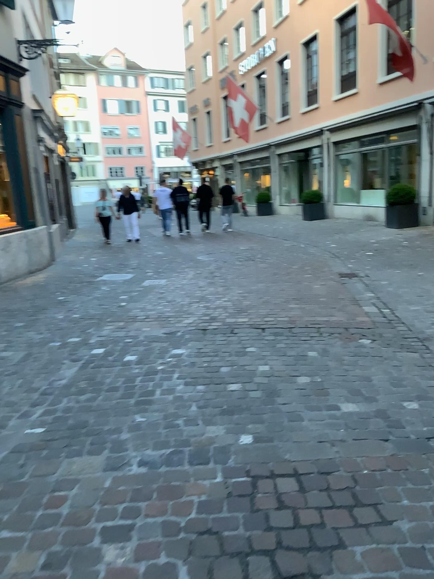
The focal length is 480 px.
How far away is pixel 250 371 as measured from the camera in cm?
327

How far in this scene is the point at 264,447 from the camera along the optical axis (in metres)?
2.31

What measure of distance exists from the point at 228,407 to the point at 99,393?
0.86 meters

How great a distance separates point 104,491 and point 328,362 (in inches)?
73.2

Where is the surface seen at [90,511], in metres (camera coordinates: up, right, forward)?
(-0.91, -0.50, 1.92)

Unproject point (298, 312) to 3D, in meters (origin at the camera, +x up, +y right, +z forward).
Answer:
(-0.28, 0.81, 4.70)

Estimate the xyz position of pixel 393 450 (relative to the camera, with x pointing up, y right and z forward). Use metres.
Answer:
(-0.78, 0.83, 2.25)

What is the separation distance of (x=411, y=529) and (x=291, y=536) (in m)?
0.43

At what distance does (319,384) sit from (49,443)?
160 centimetres

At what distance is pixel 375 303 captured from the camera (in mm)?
4895

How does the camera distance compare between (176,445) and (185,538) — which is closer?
(185,538)

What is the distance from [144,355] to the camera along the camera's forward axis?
3.70m

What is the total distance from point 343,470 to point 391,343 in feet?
5.89

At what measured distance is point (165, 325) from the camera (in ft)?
14.6

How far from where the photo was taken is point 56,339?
4.23m

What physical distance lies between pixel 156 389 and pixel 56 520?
48.5 inches

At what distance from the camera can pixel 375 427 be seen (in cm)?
246

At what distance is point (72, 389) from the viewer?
10.3 ft

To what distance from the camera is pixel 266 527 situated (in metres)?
1.77
